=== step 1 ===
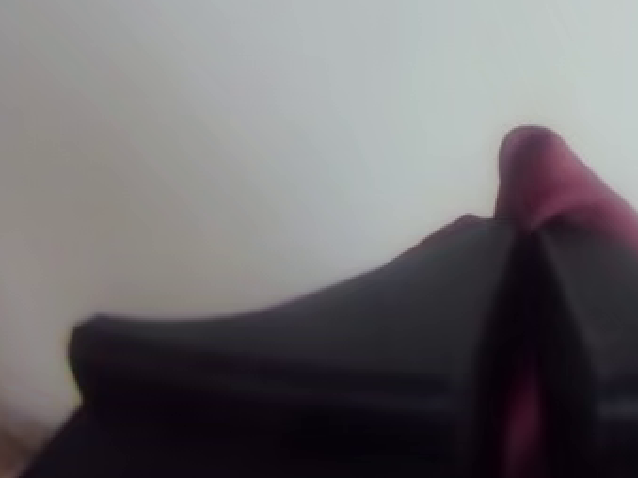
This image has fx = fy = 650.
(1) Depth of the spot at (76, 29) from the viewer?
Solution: 76.2 centimetres.
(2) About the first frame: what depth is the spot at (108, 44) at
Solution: 73.8 centimetres.
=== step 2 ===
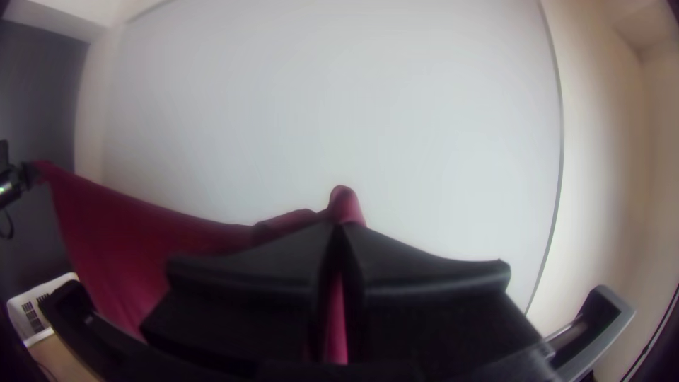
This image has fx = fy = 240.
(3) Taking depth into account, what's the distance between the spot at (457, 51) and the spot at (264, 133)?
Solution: 57.3 centimetres.
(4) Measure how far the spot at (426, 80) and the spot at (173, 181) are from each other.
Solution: 82.0 centimetres.
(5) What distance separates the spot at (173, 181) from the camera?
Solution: 65.9 centimetres.
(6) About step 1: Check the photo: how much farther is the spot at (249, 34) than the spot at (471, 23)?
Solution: 11.2 centimetres.
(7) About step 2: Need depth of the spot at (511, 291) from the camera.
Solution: 57.3 centimetres.
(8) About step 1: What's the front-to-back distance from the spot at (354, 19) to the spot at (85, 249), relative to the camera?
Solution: 30.0 centimetres.
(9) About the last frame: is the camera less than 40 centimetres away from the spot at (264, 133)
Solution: No.
